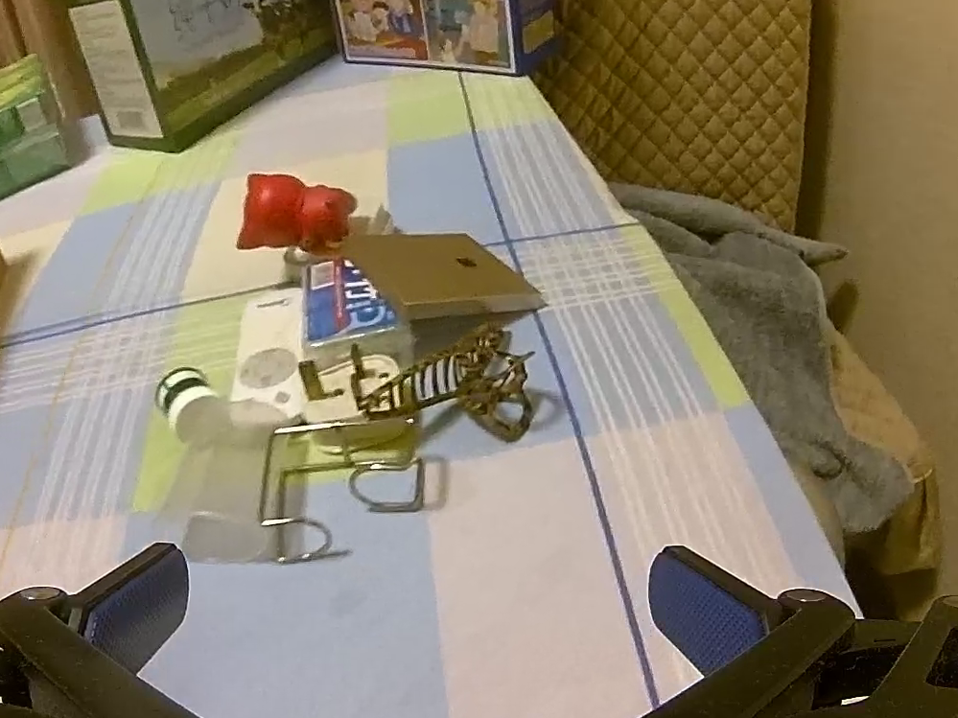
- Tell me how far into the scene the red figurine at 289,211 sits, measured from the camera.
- About 42.0 centimetres
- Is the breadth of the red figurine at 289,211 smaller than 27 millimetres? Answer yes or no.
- No
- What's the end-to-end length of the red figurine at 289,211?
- About 6.7 centimetres
